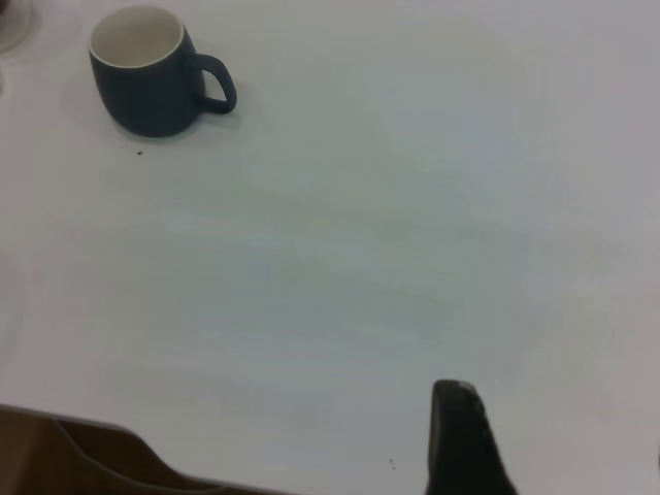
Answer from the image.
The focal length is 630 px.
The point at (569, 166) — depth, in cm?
56.4
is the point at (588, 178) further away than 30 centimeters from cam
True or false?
True
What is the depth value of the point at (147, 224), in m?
0.542
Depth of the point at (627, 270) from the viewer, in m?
0.513
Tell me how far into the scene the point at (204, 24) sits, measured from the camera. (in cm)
65.7
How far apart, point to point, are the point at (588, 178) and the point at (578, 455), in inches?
9.5
